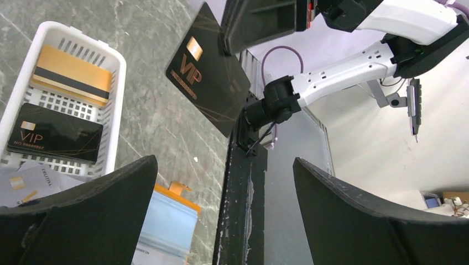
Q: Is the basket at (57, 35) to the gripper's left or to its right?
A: Left
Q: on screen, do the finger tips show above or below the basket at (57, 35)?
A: Below
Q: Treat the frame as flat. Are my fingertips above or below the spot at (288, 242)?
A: Above
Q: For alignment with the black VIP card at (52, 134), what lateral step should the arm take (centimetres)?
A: Left 20.5 centimetres
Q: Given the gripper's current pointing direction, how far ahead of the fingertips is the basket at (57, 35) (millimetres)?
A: Approx. 209 millimetres
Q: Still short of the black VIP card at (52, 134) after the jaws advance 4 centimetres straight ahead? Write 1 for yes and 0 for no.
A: 1
